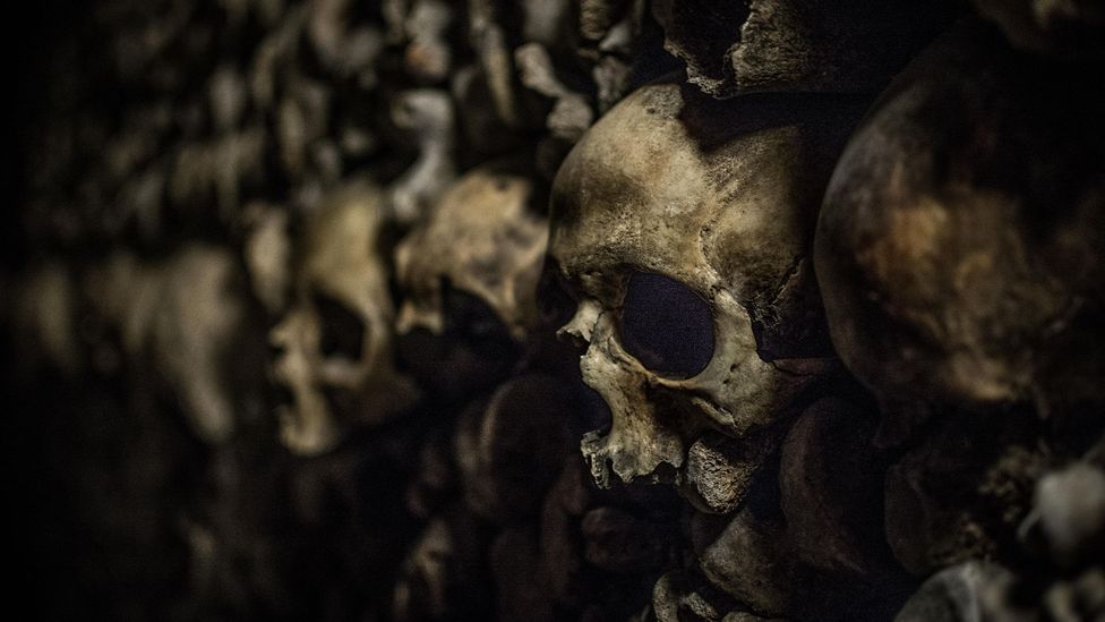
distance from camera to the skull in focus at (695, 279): 63.1 cm
